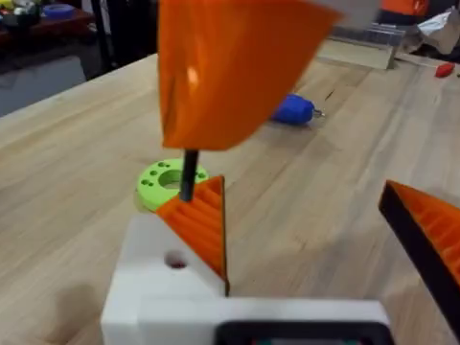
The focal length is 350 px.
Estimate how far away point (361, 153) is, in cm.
51.3
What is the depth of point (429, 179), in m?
0.467
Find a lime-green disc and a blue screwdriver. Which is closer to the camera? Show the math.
Lime-green disc: at (158, 190), depth ≈ 40.9 cm
Blue screwdriver: at (296, 111), depth ≈ 54.5 cm
Compare the depths: 40.9 < 54.5
Answer: lime-green disc
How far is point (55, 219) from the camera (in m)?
0.397
